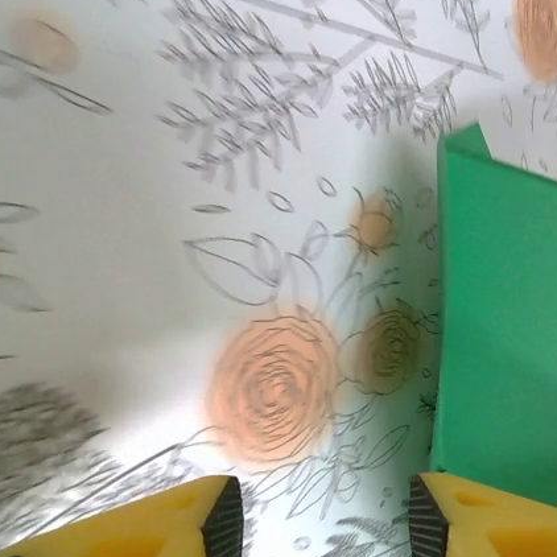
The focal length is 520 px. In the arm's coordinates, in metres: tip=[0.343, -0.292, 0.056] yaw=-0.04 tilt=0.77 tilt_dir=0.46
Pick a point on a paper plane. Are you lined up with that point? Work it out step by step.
Paper plane: pixel (549, 322)
Going straight down, the gripper lands at: (219, 439)
Gap right in the picture ≈ 0.082 m
Gap up in the picture ≈ 0.024 m
Picture right, in the arm's axes = (cos(yaw), sin(yaw)) = (cos(-0.04), sin(-0.04)) = (0.999, -0.040)
Picture up, in the arm's axes = (-sin(yaw), cos(yaw)) = (0.040, 0.999)
Move = gap right · picture right + gap up · picture up = 0.082 · (0.999, -0.040) + 0.024 · (0.040, 0.999) = (0.083, 0.021) m
New position = tip + move = (0.343, -0.292) + (0.083, 0.021) = (0.426, -0.271) m
Length of the move = √(0.083² + 0.021²) = 0.086 m
Lined up (within 0.02 m)? 0.086 ≥ 0.02, so no
